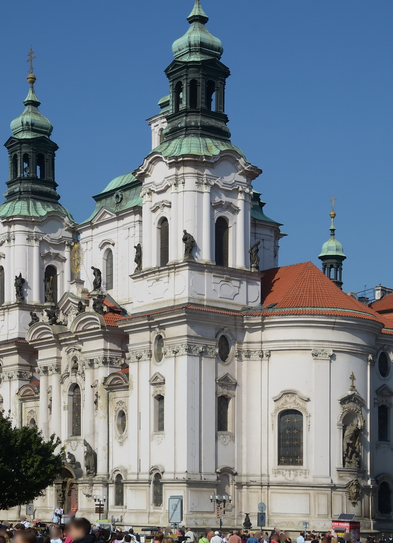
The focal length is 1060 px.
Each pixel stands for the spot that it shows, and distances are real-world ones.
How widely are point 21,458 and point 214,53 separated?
23717mm

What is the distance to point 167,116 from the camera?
190ft

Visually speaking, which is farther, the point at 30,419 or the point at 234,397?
the point at 30,419

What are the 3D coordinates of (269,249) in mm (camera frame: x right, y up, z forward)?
(4467, 1318, 64768)

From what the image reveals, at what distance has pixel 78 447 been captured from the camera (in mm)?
59203

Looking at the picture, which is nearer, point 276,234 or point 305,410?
point 305,410

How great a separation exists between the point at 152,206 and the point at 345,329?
11807 millimetres

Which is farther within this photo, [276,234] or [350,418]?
[276,234]

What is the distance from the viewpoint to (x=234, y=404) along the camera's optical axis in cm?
5355

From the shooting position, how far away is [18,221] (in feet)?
220

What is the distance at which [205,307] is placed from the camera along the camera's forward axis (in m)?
52.5

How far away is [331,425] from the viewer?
171ft

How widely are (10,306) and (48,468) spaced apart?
14062 millimetres

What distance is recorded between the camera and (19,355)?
65701mm

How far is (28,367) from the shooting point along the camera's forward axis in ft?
216

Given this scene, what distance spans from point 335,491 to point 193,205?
51.3 ft

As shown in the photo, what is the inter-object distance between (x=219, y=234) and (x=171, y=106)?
7846mm

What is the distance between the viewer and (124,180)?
209 ft

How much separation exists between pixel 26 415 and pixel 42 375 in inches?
148

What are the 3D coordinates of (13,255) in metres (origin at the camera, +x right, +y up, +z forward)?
(-11.60, 1.00, 67.11)

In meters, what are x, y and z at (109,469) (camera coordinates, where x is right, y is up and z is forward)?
(-4.66, -10.61, 57.01)
